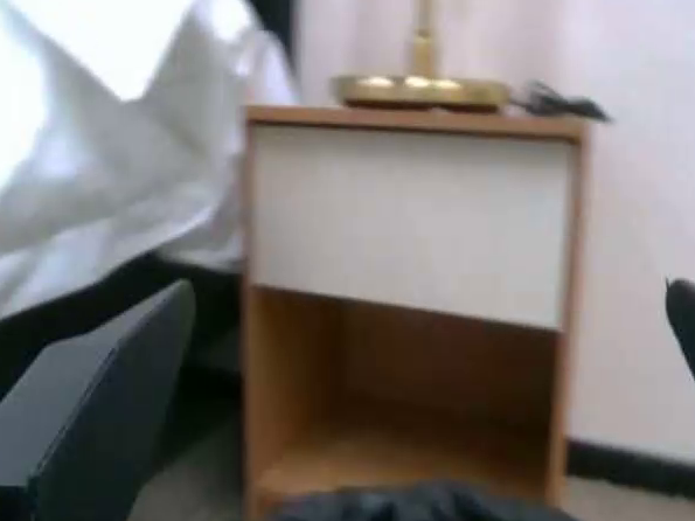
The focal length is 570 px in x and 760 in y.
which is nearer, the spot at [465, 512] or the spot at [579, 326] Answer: the spot at [465, 512]
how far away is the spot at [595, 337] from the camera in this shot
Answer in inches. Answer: ~34.2 in
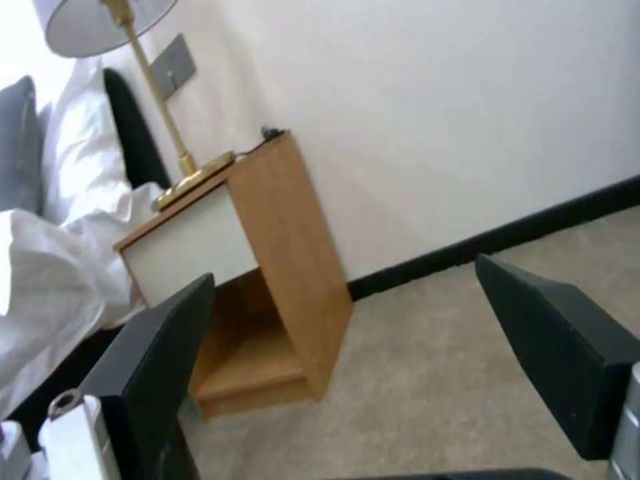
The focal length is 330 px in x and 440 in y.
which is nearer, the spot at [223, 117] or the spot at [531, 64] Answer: the spot at [531, 64]
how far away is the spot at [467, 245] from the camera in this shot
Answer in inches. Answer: ~33.0 in
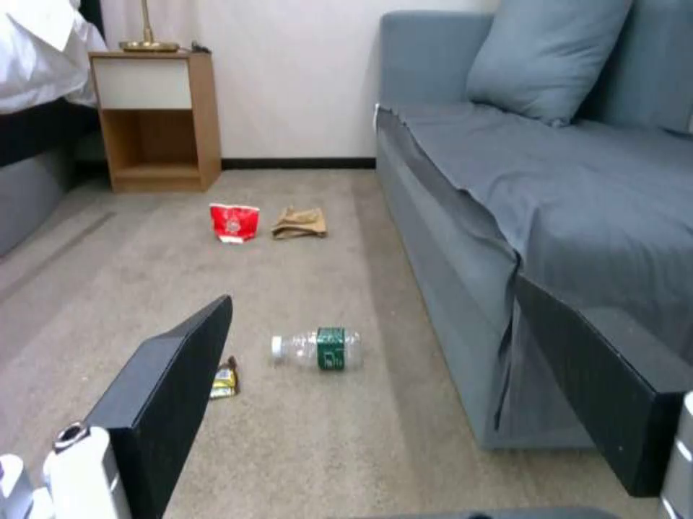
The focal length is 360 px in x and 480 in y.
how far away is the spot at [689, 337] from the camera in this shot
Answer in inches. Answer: ~16.6 in
